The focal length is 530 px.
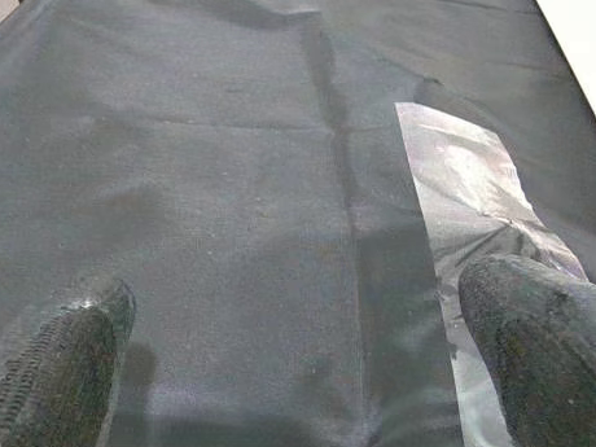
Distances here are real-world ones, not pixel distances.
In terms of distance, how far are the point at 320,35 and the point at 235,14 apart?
57mm

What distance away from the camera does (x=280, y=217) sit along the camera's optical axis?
0.671ft

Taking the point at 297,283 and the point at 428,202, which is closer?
the point at 297,283

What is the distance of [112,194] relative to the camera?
0.676 ft

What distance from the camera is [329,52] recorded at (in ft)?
1.048

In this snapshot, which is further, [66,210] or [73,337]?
[66,210]

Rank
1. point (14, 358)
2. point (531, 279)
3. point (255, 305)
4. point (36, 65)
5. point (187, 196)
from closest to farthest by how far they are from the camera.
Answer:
point (14, 358), point (531, 279), point (255, 305), point (187, 196), point (36, 65)

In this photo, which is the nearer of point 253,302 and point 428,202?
point 253,302

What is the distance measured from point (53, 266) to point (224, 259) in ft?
0.197

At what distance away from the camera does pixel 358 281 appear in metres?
0.187

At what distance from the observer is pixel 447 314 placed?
18.3cm

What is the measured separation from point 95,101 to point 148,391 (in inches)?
6.10

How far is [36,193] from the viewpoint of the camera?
202 millimetres

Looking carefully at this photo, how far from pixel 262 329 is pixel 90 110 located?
0.144 metres

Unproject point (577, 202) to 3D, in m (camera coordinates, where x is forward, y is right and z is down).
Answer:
(0.257, 0.132, -0.010)

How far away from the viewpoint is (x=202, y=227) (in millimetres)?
199

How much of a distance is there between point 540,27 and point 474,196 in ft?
0.860

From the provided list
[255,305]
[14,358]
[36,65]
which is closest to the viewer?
[14,358]

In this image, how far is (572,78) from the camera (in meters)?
0.359

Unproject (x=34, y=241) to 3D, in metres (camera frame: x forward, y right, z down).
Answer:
(0.185, -0.097, 0.007)

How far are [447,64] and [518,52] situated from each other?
7.3 centimetres

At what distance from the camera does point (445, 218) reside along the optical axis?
0.719 ft

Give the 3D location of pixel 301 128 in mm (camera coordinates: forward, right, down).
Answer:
(251, 1, -45)
